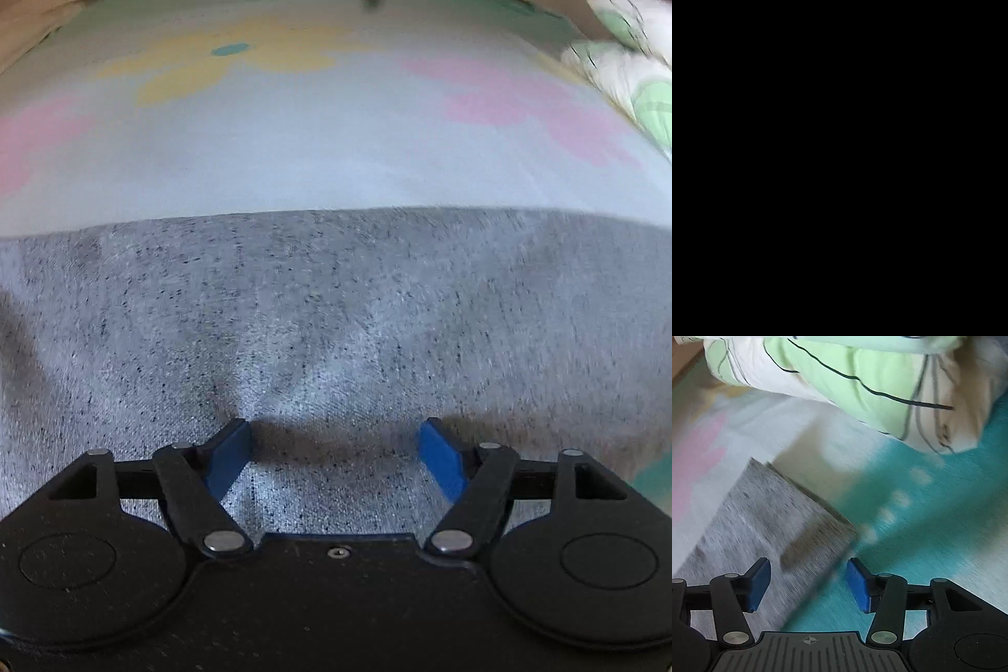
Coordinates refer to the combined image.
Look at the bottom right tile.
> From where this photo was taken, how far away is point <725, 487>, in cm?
approx. 28.0 centimeters
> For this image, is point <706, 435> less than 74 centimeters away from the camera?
yes
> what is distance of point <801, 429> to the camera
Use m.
approx. 0.253 meters
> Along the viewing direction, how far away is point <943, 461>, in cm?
approx. 16.8 centimeters
